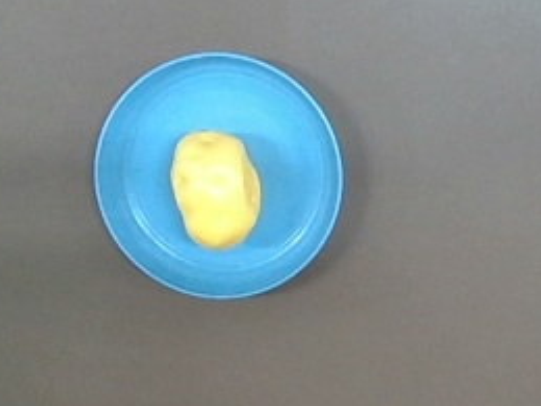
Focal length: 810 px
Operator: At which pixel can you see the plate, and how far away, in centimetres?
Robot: (296, 230), 66 centimeters
